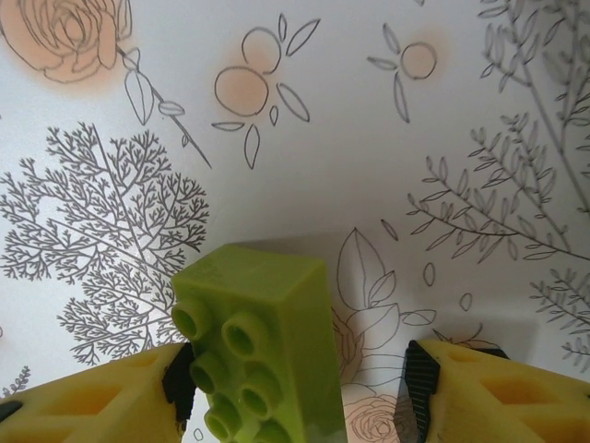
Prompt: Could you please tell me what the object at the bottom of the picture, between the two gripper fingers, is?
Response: A toy building brick

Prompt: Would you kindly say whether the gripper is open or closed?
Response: Open

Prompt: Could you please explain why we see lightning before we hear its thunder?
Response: Light travels much faster than sound, so the flash reaches us first.

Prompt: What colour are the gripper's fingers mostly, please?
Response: Yellow

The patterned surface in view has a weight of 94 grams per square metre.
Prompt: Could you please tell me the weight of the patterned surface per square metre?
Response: 94 grams per square metre

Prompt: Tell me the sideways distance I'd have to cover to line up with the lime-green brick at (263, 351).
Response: 0.9cm to the left.

